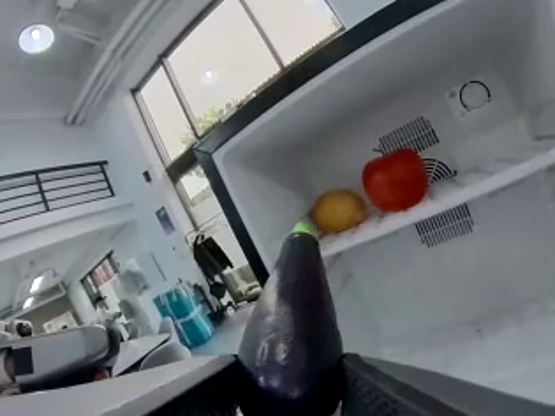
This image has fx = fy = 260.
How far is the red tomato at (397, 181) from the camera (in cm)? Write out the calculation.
Real span ~ 7.1 cm
Opposite edges: (367, 191), (425, 172)
Apparent span = sqrt((425 - 367)**2 + (191 - 172)**2) = 61 px
Depth = focal length * real span / apparent span = 260 * 7.1 / 61 = 30.3 cm
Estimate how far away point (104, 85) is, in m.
3.559
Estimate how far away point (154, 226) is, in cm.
401.9
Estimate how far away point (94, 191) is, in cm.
386.8
